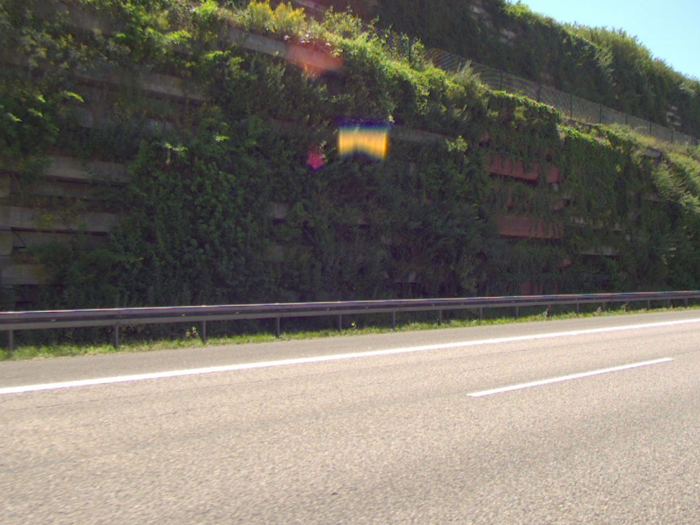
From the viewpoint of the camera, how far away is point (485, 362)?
431 inches

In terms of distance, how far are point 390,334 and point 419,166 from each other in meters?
10.00

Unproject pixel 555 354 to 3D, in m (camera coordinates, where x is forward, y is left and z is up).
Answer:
(12.14, -3.65, -1.58)

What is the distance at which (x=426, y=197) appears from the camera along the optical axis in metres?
24.3

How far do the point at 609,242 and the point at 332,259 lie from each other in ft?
58.9

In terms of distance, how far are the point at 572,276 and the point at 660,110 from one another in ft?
94.7

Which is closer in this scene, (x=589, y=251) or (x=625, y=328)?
(x=625, y=328)

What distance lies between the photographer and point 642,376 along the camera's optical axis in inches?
383

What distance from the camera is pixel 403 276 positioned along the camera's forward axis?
75.1ft

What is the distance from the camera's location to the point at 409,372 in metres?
9.83

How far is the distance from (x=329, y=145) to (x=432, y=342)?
8.77 m

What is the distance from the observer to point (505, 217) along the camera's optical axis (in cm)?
2751

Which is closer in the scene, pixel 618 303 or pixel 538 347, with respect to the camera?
pixel 538 347

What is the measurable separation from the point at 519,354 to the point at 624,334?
5344 mm

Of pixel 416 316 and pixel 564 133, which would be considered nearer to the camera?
pixel 416 316

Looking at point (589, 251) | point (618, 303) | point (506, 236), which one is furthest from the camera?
point (589, 251)

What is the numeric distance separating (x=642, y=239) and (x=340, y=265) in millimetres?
21049

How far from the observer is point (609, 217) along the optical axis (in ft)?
109

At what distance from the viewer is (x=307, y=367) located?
10269 mm

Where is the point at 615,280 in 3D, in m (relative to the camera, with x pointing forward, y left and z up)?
(31.80, -12.32, -0.83)

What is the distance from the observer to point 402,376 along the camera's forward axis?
9.37 m

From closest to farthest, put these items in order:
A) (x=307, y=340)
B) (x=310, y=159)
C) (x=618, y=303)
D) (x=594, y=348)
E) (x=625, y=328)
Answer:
(x=594, y=348), (x=307, y=340), (x=625, y=328), (x=310, y=159), (x=618, y=303)

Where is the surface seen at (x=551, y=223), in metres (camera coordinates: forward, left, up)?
(29.77, -8.75, 1.61)
